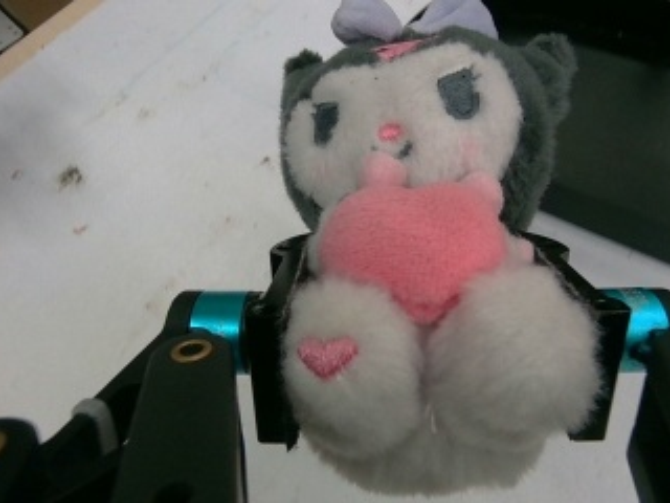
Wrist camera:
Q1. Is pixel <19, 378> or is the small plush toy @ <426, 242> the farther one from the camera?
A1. pixel <19, 378>

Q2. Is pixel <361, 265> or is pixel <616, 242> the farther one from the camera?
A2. pixel <616, 242>

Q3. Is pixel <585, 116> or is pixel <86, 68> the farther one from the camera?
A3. pixel <86, 68>

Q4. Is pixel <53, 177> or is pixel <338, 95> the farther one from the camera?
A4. pixel <53, 177>

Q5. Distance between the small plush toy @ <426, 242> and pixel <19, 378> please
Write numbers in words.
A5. thirty centimetres

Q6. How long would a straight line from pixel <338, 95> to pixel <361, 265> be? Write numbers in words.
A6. four centimetres

